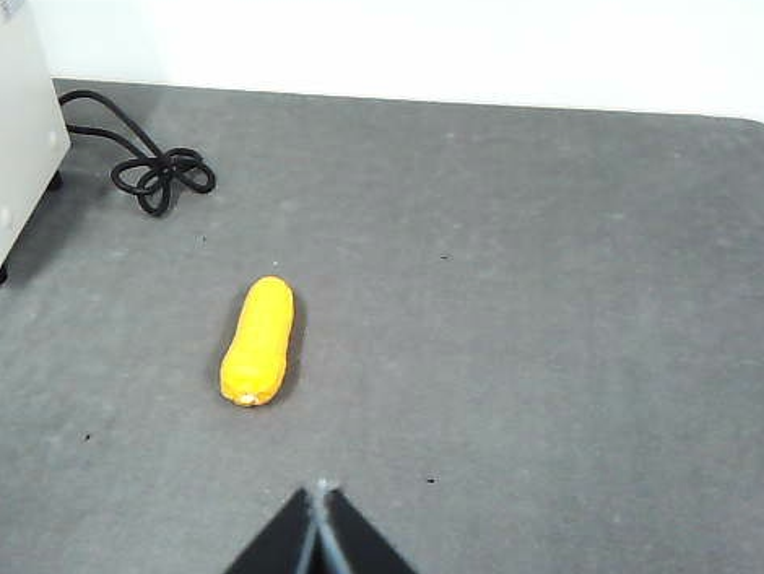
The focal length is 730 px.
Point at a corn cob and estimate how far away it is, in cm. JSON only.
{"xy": [257, 342], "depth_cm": 53.9}
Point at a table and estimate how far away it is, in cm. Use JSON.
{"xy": [571, 301], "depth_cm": 62.2}
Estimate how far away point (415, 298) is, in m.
0.626
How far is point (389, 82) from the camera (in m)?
0.842
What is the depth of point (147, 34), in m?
0.832
